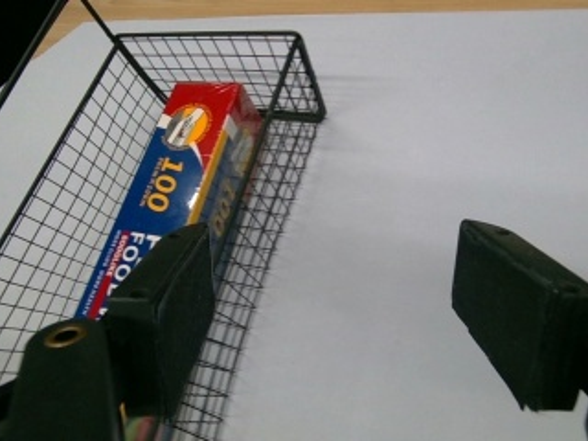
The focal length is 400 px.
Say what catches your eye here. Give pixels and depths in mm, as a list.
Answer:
- box (164, 184): 241 mm

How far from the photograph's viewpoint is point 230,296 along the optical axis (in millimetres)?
266

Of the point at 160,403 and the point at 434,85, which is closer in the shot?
the point at 160,403

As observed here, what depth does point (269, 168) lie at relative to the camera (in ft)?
0.986

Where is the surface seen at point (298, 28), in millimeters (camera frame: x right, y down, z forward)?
(4, -168, 349)

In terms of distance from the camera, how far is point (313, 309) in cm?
24.6

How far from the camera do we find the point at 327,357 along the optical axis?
0.232m

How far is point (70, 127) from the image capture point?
263 millimetres

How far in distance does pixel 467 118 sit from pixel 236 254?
183mm

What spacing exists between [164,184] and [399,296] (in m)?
0.155

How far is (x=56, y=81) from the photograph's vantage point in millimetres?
418

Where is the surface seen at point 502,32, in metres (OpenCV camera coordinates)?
(0.153, -0.138, 0.289)

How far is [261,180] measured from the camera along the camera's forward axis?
0.296 metres

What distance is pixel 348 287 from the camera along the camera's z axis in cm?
24.5

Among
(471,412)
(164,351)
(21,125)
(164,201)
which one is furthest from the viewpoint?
(21,125)

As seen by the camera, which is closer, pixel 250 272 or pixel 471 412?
pixel 471 412

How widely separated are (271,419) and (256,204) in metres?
0.139

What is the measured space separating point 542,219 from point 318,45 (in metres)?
0.219
